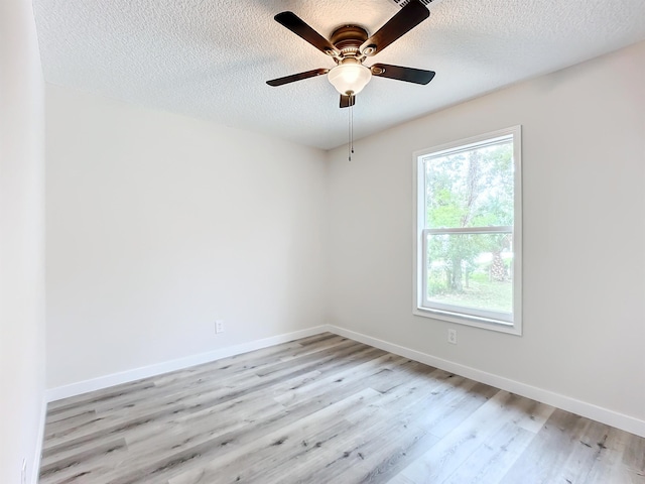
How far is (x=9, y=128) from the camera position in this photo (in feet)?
3.59

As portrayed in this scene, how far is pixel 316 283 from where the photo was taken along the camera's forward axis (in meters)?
4.16

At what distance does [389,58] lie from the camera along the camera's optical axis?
6.99 feet

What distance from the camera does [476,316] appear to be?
9.08 feet

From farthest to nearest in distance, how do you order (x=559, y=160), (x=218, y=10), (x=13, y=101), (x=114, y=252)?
(x=114, y=252) → (x=559, y=160) → (x=218, y=10) → (x=13, y=101)

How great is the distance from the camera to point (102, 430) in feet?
6.74

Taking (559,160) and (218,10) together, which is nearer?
(218,10)

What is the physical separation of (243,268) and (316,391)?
5.09 feet

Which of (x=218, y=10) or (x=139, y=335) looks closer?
(x=218, y=10)

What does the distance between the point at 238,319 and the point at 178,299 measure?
68cm

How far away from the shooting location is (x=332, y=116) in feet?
10.1

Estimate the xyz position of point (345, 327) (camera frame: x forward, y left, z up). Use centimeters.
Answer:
(403, -30, -111)

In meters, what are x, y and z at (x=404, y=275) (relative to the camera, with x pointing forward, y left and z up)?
(3.30, -0.88, -0.36)

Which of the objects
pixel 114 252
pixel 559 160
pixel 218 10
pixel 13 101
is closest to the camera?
pixel 13 101

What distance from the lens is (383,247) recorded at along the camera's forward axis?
3.53 meters

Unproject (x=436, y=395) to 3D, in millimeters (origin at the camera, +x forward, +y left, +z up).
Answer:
(2477, -916, -1231)

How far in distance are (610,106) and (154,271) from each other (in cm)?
377

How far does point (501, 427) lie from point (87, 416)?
2869mm

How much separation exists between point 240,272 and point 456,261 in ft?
7.38

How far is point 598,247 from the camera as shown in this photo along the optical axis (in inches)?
82.8

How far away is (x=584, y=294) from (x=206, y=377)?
3101mm

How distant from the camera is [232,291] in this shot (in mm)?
3377
